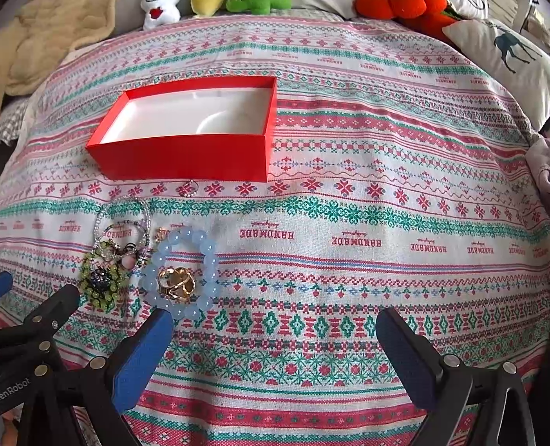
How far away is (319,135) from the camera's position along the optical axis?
24.4 cm

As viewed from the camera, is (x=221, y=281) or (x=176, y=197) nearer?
(x=221, y=281)

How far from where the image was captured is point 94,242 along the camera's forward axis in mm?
184

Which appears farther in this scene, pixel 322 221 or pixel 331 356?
pixel 322 221

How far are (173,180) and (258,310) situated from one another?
149 millimetres

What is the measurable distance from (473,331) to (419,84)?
37.1 centimetres

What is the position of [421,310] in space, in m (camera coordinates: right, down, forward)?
(0.117, 0.068, 0.157)

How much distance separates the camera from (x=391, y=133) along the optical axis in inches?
9.36

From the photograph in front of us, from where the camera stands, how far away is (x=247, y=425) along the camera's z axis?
0.110 meters

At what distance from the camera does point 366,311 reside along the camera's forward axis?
0.159m

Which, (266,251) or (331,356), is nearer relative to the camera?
(331,356)

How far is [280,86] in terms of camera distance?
0.269 meters

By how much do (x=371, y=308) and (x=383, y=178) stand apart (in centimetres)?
11.9

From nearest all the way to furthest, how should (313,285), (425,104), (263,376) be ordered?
(263,376)
(313,285)
(425,104)

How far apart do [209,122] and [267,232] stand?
0.116 m

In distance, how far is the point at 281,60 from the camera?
31.1cm

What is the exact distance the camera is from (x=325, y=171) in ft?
0.708

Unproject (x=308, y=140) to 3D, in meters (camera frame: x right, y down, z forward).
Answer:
(0.034, -0.086, 0.239)

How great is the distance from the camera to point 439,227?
0.630ft

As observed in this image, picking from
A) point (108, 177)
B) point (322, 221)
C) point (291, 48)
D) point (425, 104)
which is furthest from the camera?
point (291, 48)

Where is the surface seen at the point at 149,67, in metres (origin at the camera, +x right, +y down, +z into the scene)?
(-0.227, -0.289, 0.328)

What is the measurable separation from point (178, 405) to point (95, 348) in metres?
0.085

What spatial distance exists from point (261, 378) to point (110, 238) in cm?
18.2
